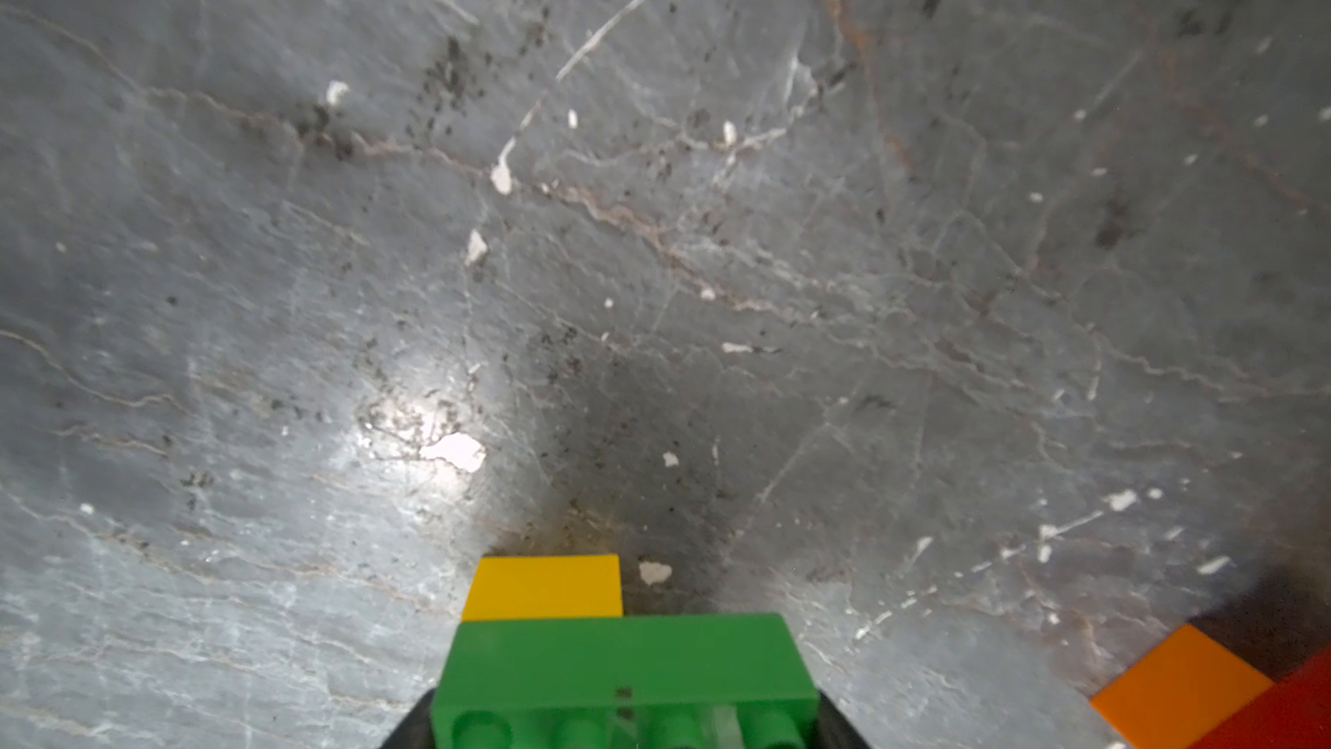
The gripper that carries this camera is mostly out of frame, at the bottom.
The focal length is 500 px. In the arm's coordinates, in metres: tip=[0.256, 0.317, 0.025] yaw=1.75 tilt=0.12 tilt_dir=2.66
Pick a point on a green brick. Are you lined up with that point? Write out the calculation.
Green brick: pixel (626, 669)
Where the gripper would land: (635, 713)
Gap right in the image ≈ -0.002 m
Gap up in the image ≈ 0.007 m
Image right, in the arm's axes = (cos(yaw), sin(yaw)) = (cos(1.75), sin(1.75)) = (-0.178, 0.984)
Image up, in the arm's axes = (-sin(yaw), cos(yaw)) = (-0.984, -0.178)
Move = gap right × image right + gap up × image up = -0.002 × (-0.178, 0.984) + 0.007 × (-0.984, -0.178) = (-0.007, -0.003) m
Goal = tip + move = (0.256, 0.317) + (-0.007, -0.003) = (0.249, 0.314) m
Distance to move = √((-0.007)² + (-0.003)²) = 0.008 m
Lined up (within 0.02 m)? 0.008 < 0.02, so yes
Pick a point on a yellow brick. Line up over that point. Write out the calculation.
Yellow brick: pixel (542, 587)
Where the gripper would land: (635, 713)
Gap right in the image ≈ -0.018 m
Gap up in the image ≈ 0.017 m
Image right, in the arm's axes = (cos(yaw), sin(yaw)) = (cos(1.75), sin(1.75)) = (-0.178, 0.984)
Image up, in the arm's axes = (-sin(yaw), cos(yaw)) = (-0.984, -0.178)
Move = gap right × image right + gap up × image up = -0.018 × (-0.178, 0.984) + 0.017 × (-0.984, -0.178) = (-0.014, -0.021) m
Goal = tip + move = (0.256, 0.317) + (-0.014, -0.021) = (0.242, 0.296) m
Distance to move = √((-0.014)² + (-0.021)²) = 0.025 m
Lined up to begin with (within 0.02 m)? 0.025 ≥ 0.02, so no
